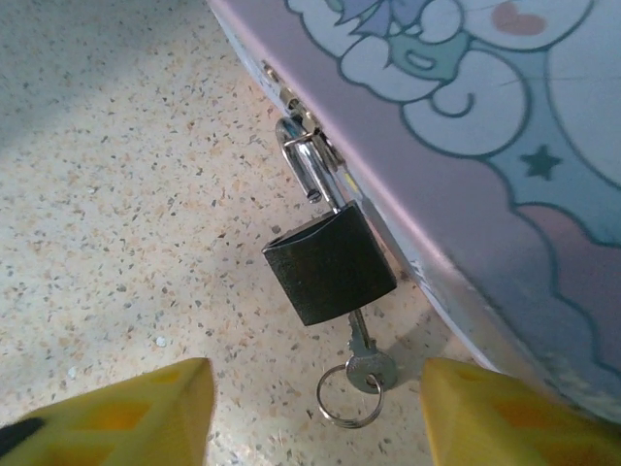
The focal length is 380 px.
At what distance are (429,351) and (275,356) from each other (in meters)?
0.05

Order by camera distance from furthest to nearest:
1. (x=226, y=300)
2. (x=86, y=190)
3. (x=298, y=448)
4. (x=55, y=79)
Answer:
(x=55, y=79)
(x=86, y=190)
(x=226, y=300)
(x=298, y=448)

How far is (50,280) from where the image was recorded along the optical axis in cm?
16.8

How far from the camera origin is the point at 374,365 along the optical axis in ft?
0.41

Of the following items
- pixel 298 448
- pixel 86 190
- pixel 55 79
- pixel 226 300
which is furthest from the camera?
pixel 55 79

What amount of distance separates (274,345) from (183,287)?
4.4 centimetres

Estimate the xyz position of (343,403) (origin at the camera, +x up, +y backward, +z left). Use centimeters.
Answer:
(-5.5, -12.6, -1.1)

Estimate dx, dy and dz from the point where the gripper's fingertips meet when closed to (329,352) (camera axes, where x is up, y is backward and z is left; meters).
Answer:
(-0.005, -0.038, -0.005)

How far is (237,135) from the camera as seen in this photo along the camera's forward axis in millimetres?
166

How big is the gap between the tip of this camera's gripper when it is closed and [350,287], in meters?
0.03

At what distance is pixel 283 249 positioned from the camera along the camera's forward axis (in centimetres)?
11.0

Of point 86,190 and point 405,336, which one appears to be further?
point 86,190

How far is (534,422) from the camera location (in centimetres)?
6.6

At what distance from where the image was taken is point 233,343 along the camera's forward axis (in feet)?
0.46

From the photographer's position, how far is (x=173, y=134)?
17.5 centimetres

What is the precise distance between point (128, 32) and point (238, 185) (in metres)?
0.12

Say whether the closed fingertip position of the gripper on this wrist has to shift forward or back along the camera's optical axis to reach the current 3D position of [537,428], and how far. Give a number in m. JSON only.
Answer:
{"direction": "back", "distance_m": 0.032}

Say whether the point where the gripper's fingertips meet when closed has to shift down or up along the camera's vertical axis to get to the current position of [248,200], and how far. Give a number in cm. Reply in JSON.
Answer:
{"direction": "up", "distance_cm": 4.9}

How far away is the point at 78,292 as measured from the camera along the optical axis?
16.3 cm

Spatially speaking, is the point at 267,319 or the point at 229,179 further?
the point at 229,179

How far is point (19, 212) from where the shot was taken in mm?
184

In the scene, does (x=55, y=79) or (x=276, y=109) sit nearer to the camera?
(x=276, y=109)

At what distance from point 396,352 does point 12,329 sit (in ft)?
0.54

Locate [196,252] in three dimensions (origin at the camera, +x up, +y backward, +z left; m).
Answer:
(-0.006, -0.155, 0.047)

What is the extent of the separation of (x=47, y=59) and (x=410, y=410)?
0.26m

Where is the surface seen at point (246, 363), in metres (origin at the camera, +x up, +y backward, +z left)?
(-0.046, -0.137, 0.023)

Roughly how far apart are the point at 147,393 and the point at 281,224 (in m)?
0.09
